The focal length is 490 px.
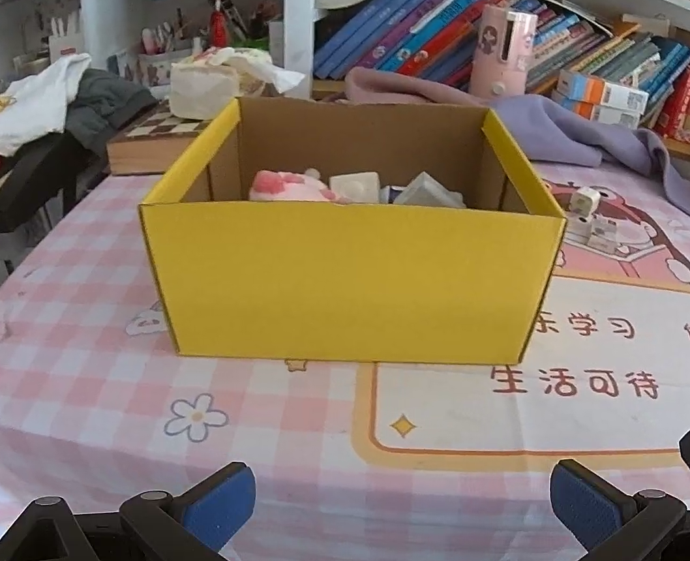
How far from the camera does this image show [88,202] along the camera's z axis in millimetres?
524

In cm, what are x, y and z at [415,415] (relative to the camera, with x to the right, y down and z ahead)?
(4.2, 8.2, 28.7)

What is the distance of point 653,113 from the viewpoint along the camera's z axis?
0.709 m

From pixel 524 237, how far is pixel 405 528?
18.1 cm

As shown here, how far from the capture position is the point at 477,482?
0.247 meters

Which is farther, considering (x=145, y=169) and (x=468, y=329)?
(x=145, y=169)

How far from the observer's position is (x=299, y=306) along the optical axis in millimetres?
294

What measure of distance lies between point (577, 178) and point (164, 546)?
2.163 ft

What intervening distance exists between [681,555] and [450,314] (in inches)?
8.95

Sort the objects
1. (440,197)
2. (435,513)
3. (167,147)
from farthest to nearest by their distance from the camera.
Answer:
(167,147) > (440,197) > (435,513)

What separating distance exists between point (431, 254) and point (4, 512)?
0.464 m

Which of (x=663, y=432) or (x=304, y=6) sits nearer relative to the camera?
(x=663, y=432)

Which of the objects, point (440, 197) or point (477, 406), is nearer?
point (477, 406)

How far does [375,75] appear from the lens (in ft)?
2.113

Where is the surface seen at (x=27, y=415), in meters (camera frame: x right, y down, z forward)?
(-0.226, 0.083, 0.278)

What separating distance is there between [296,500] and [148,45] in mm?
889

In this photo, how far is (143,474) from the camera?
0.265 meters

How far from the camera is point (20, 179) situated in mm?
561

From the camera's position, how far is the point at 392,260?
10.62 inches

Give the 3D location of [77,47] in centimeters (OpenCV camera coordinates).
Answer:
(-53.0, -47.0, 77.0)

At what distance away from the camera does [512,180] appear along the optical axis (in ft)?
1.100

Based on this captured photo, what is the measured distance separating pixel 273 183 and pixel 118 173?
334 millimetres

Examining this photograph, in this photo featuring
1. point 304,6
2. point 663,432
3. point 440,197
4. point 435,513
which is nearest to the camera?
point 435,513
